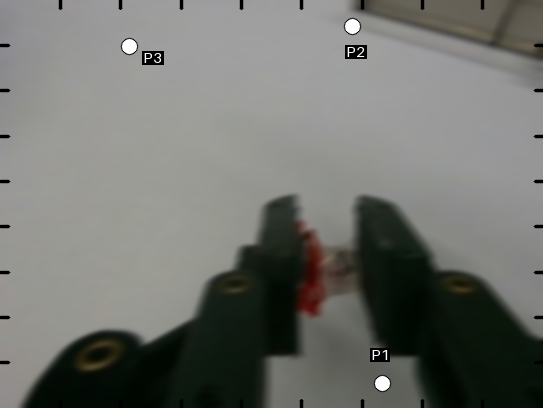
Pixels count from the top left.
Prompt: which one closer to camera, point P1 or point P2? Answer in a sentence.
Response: Of point P2 and point P1, the one nearer the lens is point P1.

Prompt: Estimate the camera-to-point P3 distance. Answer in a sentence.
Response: From where the picture was taken, point P3 is about 230 millimetres away.

